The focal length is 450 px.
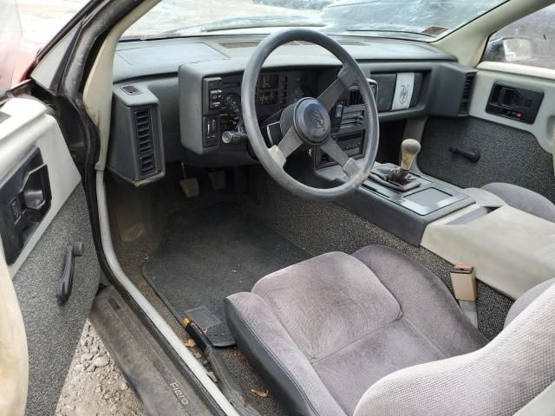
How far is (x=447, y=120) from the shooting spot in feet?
8.12

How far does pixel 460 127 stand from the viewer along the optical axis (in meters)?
2.43

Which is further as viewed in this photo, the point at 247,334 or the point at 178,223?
the point at 178,223

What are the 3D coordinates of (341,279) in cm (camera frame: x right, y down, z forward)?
(19, 21, 131)

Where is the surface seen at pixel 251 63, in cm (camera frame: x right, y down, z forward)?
(-7, -38, 119)

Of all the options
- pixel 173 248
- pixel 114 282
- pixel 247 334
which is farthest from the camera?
pixel 173 248

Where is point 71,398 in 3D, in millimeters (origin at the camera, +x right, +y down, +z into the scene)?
(-657, 607, 1438)

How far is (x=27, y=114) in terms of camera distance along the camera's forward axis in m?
1.02

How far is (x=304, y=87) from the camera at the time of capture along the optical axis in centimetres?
170

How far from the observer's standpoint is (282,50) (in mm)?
1816

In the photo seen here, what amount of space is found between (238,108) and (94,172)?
51cm

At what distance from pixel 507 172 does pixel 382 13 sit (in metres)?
1.06

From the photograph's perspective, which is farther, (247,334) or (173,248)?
(173,248)

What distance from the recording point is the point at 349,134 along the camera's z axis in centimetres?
189

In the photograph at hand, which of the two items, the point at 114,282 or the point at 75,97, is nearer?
the point at 75,97

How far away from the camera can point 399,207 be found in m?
1.50

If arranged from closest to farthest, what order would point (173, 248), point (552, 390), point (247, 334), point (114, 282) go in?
1. point (552, 390)
2. point (247, 334)
3. point (114, 282)
4. point (173, 248)

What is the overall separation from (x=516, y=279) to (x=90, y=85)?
124 cm

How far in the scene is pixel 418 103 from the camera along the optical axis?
2.41m

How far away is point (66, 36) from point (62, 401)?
1.09 m

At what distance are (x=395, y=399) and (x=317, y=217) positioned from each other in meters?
1.26

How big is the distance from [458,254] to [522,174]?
115 cm

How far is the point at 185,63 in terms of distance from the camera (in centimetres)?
156
